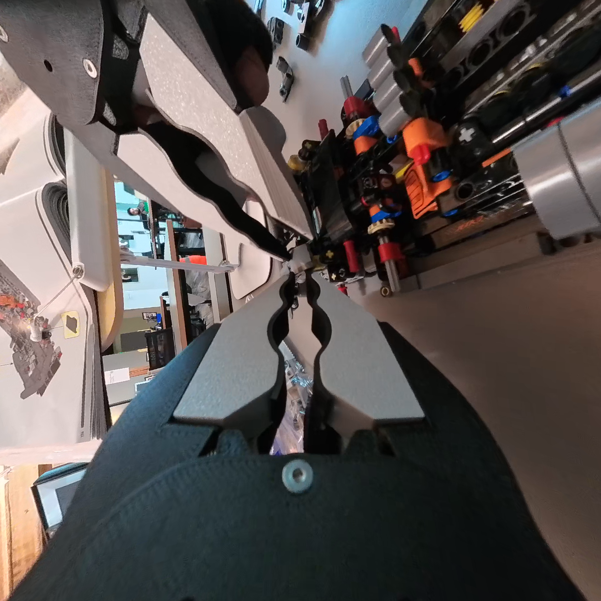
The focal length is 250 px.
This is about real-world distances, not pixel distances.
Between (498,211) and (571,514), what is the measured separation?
4.38 inches

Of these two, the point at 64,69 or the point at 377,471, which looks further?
the point at 64,69

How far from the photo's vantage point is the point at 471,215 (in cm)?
9.4

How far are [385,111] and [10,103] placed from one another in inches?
17.25

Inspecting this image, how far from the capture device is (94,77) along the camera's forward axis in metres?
0.104

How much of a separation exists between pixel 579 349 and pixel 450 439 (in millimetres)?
67

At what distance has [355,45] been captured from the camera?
0.519ft

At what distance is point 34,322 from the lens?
25.2 cm

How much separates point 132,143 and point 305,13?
0.560ft

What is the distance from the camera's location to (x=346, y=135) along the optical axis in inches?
4.99

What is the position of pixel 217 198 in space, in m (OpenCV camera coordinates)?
(-0.044, -0.054, 0.133)

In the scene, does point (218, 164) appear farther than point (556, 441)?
Yes

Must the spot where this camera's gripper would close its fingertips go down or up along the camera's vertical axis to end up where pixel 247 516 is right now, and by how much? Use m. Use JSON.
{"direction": "down", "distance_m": 0.053}

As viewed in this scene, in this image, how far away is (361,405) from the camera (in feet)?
0.217

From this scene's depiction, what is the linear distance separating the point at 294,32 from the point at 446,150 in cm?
22.9

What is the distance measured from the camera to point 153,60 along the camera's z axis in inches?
3.76

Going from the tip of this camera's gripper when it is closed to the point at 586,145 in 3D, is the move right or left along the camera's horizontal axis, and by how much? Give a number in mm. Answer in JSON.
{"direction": "right", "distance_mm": 57}

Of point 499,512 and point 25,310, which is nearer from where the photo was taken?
point 499,512

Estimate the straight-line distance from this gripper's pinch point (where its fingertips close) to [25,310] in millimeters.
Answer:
292

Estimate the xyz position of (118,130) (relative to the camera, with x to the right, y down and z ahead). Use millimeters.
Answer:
(-89, -83, 123)

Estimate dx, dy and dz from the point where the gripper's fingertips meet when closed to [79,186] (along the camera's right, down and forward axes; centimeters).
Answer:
(-20.5, -9.0, 8.2)

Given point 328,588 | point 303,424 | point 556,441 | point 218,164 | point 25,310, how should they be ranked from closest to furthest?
point 328,588, point 556,441, point 218,164, point 303,424, point 25,310

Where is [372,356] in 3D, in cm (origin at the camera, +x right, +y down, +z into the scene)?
(2.3, 1.8, 8.1)

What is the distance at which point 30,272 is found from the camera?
23.9cm

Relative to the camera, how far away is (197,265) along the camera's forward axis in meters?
0.335

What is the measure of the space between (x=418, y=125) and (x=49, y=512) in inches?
30.53

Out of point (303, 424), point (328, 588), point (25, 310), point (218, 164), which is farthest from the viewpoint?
point (25, 310)
